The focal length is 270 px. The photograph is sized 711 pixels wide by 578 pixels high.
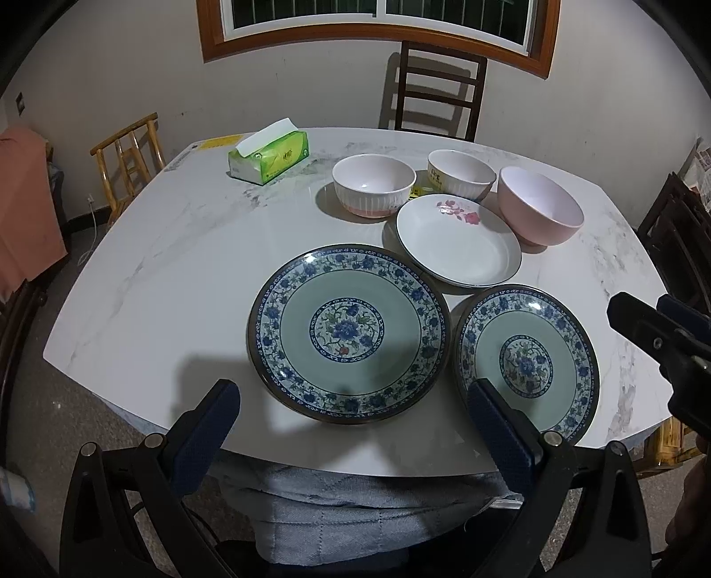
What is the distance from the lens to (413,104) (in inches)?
37.63

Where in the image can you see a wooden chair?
[129, 154]

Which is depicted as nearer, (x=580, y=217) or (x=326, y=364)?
(x=326, y=364)

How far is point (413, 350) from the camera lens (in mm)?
256

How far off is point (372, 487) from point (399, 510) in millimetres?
36

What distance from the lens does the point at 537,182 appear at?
354 mm

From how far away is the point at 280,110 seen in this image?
980mm

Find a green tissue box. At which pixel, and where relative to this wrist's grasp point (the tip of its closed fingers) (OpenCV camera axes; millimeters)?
[269,158], offset (-146, -283, 279)

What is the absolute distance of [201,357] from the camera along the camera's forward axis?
256 millimetres

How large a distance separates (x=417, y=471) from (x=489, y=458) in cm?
7.1

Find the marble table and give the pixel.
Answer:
[169, 276]

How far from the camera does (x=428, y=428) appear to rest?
22.0 centimetres

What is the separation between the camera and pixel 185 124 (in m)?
0.962

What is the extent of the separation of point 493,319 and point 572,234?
19.2cm

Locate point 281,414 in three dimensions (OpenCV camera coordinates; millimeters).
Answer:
(-66, 102, 227)

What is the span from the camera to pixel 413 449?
21.0cm

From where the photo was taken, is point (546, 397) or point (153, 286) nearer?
point (546, 397)

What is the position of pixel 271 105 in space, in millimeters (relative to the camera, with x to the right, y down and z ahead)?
(-373, -883, 956)

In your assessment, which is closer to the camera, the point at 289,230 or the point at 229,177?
the point at 289,230

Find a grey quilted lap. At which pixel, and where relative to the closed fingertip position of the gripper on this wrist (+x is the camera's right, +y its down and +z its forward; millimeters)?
(356, 507), offset (2, 164, 80)

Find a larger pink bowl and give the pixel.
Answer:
(540,211)

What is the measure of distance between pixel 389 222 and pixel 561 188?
309 mm
